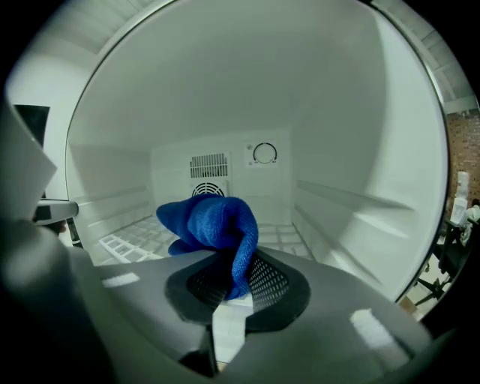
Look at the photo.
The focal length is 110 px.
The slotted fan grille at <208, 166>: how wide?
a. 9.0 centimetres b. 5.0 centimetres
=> b
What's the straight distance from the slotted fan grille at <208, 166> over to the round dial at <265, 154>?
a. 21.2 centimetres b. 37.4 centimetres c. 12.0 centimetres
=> c
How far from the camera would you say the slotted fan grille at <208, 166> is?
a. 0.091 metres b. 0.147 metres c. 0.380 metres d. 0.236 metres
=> d
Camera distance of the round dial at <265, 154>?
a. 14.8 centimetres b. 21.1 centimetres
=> b
